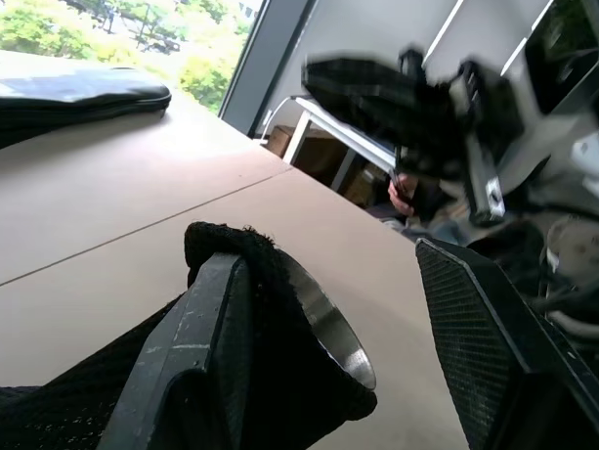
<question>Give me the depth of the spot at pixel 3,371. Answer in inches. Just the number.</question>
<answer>8.3</answer>
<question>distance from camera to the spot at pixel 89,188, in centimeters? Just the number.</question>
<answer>38.2</answer>
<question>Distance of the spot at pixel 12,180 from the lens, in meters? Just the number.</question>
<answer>0.338</answer>
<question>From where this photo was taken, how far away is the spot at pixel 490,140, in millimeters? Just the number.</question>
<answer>181</answer>
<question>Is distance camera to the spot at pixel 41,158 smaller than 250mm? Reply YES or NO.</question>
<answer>NO</answer>
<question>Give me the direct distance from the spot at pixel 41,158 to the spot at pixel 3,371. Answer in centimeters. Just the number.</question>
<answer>24.5</answer>
